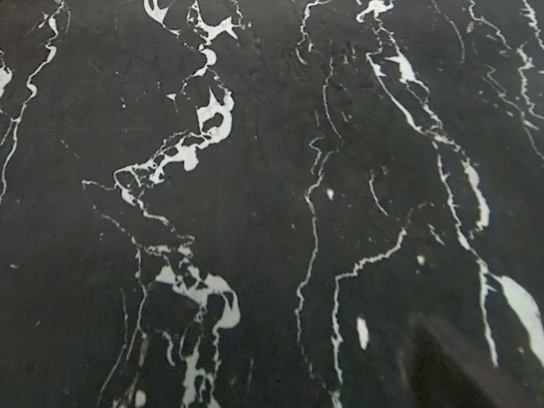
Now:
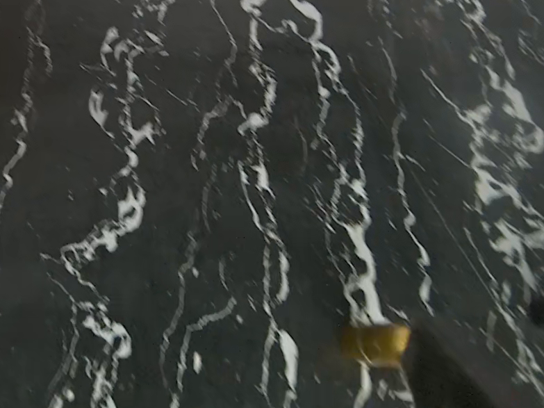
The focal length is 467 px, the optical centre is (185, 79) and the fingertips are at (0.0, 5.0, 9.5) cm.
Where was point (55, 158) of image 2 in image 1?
[100, 62]
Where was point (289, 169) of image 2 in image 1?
[443, 58]
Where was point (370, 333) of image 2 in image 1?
out of view
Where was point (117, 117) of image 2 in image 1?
[183, 13]
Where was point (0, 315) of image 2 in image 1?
[15, 270]
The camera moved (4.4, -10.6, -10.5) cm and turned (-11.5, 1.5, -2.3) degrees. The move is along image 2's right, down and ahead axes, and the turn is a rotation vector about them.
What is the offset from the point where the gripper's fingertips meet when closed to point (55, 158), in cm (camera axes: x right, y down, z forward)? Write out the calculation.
Same point in image 1: (100, 62)
Lens distortion: small
Corrected for the turn = (100, 62) rotated by (11.5, -1.5, 2.3) degrees = (87, -38)
Parallax in y = -38 − 158 = -196 px
Pixels from centre = -38 − 79 = -117 px
Depth = (focal length × move down − pixels from centre × move ahead) ÷ parallax = (467 × (-10.6) − (-117) × (-10.5)) ÷ (-196) = (-4950.2 − 1228.5) ÷ (-196) = -6178.7 ÷ (-196) = 31.5 cm
Right of the camera ≈ -8.7 cm
Down from the camera ≈ 5.0 cm
Offset = (right, down, depth) − fingertips = (-8.7, 5.0, 31.5) − (0.0, 5.0, 9.5) = (-8.7, 0.0, 22.0) cm
Would closing now pinch that exact spot? no
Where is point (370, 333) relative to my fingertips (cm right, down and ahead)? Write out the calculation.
Same point in image 1: out of view, so can't triangulate
Estimated depth ≈ 26.4 cm
Right of the camera ≈ 10.5 cm
Down from the camera ≈ 13.5 cm
Offset = (right, down, depth) − fingertips = (10.5, 13.5, 26.4) − (0.0, 5.0, 9.5) = (10.5, 8.5, 16.9) cm
Would closing now pinch that exact spot? no
